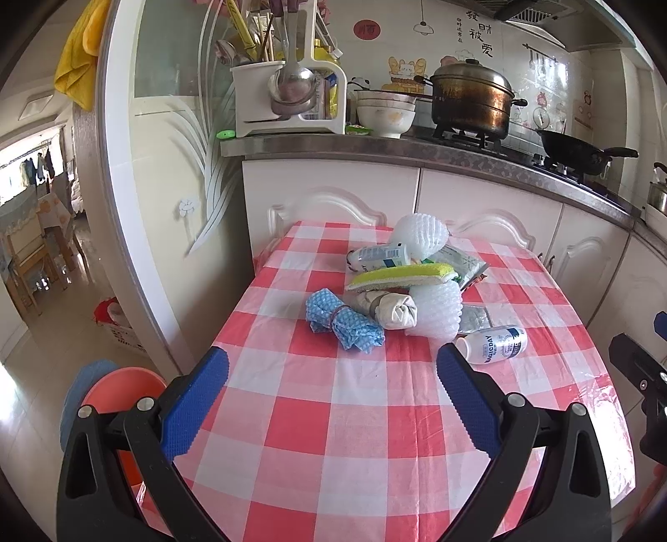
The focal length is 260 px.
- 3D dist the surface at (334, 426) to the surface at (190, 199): 53.9 cm
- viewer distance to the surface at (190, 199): 49.9 cm
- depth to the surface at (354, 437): 20.0 cm
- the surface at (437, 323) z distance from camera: 26.6 cm
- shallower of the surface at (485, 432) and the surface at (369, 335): the surface at (485, 432)
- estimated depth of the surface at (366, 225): 57.5 cm
